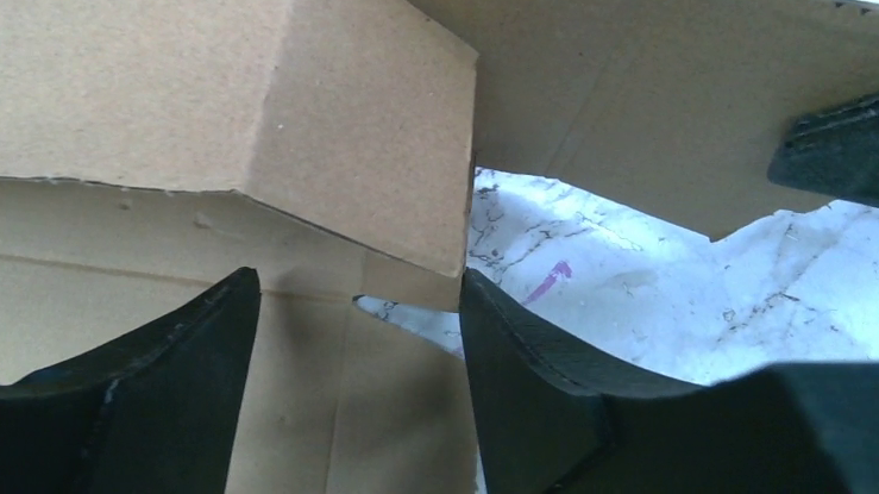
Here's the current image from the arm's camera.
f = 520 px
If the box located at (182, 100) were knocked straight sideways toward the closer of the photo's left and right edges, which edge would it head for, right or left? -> left
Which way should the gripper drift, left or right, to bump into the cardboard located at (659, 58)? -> right
